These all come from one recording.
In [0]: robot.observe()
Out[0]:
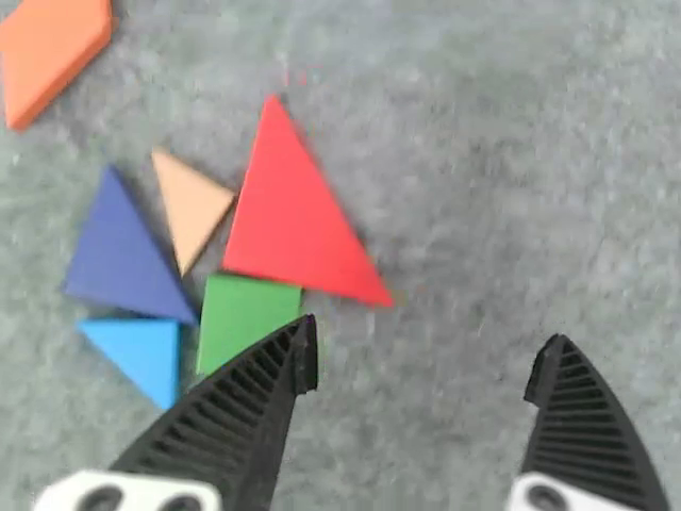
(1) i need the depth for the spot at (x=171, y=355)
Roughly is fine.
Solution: 7 inches.
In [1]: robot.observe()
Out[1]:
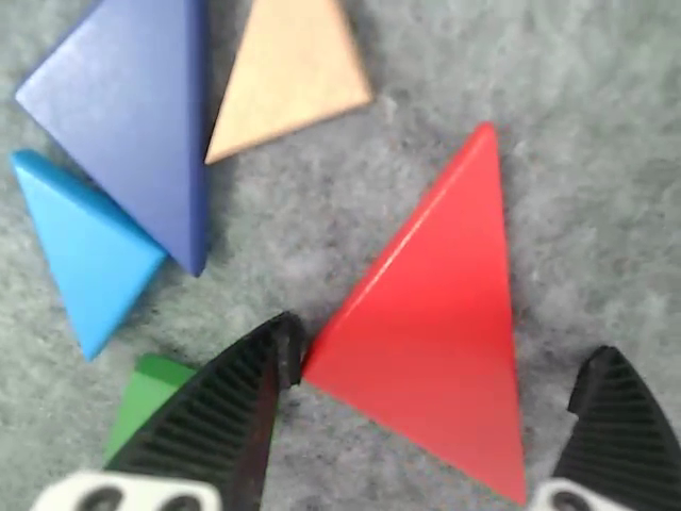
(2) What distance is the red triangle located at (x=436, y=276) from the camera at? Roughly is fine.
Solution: About 4 inches from the camera.
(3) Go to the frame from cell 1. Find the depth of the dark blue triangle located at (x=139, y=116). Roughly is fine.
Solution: That's 4 inches.
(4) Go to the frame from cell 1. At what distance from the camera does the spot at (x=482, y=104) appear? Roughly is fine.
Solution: Its depth is about 4 inches.
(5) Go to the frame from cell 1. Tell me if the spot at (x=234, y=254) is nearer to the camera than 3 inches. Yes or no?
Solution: No.
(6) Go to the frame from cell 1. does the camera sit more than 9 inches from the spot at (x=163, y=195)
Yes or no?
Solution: No.
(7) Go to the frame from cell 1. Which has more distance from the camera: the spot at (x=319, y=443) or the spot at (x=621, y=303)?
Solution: The spot at (x=319, y=443), it's more distant.
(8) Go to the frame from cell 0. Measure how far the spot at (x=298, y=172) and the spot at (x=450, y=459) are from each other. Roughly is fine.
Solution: Roughly 5 inches.
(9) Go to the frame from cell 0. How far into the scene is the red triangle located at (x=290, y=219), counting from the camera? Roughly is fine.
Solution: It's roughly 7 inches from the lens.
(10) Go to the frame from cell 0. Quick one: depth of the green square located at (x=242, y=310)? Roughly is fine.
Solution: I'd estimate 7 inches.
